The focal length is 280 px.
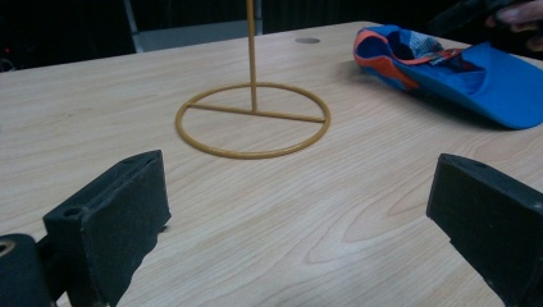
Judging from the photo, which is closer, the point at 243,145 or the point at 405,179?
the point at 405,179

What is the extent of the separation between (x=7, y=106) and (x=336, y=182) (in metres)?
0.38

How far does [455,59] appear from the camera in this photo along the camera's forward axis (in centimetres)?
38.1

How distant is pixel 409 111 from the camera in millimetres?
305

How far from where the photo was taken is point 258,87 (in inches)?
14.18

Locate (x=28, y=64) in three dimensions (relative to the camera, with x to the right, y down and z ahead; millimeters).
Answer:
(-1291, -476, 1468)

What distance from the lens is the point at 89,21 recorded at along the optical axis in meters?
1.34

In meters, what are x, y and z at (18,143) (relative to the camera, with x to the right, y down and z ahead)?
(-0.234, -0.009, 0.255)

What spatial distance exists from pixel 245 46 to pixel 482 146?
0.41 metres

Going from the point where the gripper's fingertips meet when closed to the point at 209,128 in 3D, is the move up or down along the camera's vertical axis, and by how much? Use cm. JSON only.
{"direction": "up", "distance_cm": 3.3}

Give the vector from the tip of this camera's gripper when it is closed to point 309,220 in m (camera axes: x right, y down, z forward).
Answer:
(0.015, 0.036, 0.067)

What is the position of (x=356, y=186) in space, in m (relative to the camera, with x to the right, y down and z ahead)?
(0.063, 0.024, 0.207)

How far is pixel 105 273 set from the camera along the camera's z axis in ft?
0.20

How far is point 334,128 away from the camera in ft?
0.91

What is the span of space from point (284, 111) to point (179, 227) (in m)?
0.17

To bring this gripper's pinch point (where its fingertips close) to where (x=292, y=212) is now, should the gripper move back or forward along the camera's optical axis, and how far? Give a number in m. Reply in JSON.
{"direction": "forward", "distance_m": 0.073}

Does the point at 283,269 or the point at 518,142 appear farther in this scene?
the point at 518,142

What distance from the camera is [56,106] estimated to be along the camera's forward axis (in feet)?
1.04

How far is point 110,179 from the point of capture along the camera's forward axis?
2.78 inches

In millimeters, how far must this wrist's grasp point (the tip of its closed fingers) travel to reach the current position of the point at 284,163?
117

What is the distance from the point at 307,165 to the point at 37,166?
0.22m

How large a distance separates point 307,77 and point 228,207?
0.26m

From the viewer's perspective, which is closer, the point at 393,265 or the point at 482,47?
the point at 393,265

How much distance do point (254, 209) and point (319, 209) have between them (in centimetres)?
4.4

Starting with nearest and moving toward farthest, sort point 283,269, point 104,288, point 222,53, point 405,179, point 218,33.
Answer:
point 104,288 < point 283,269 < point 405,179 < point 222,53 < point 218,33

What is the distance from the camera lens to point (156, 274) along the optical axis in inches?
5.92

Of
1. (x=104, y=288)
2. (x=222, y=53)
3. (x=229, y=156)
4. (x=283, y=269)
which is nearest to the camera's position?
(x=104, y=288)
